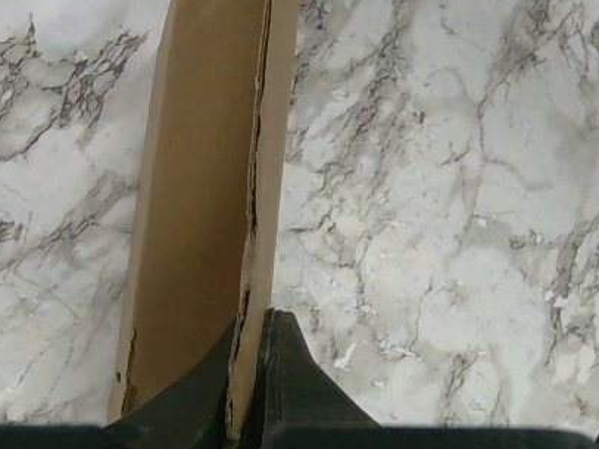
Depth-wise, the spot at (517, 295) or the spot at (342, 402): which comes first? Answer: The spot at (342, 402) is in front.
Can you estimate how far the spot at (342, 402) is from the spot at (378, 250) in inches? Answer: Close to 10.2 inches.
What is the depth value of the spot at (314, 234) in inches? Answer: Approximately 13.0 inches.
